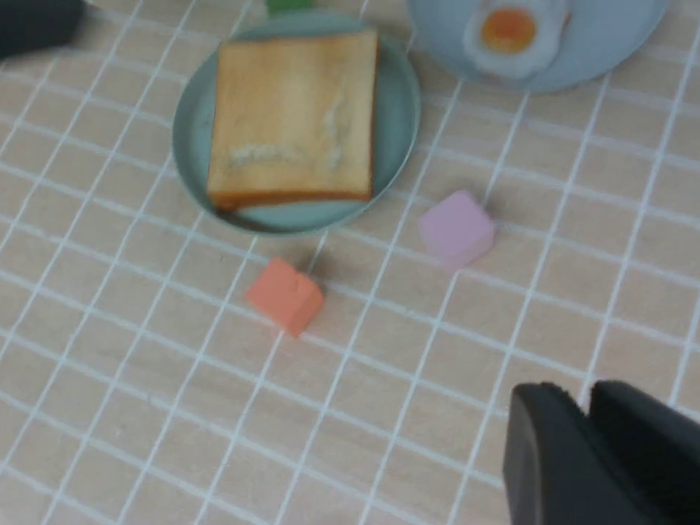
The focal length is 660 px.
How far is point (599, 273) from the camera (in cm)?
43.8
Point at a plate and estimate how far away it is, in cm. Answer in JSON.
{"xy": [399, 110], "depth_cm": 50.3}
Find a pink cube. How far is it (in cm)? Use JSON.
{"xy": [457, 229], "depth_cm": 43.1}
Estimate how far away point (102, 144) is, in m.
0.567
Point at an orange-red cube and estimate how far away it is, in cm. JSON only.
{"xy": [286, 295], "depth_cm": 43.8}
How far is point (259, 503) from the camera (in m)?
0.431
